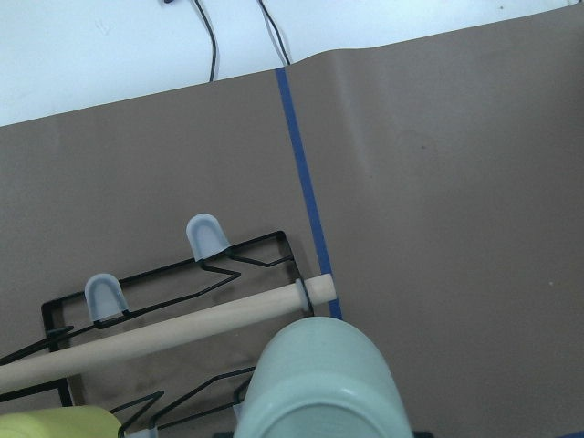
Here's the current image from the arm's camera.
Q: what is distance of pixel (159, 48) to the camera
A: About 54.7 cm from the camera.
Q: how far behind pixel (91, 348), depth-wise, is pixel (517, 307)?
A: 10.8 cm.
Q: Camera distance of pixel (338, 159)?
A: Maybe 41.3 cm.
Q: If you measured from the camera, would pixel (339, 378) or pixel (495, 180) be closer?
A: Pixel (339, 378), by the look of it.
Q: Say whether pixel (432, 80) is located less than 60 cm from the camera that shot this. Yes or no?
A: Yes.
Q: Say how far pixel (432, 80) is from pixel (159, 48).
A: Best guess: 34.5 cm.
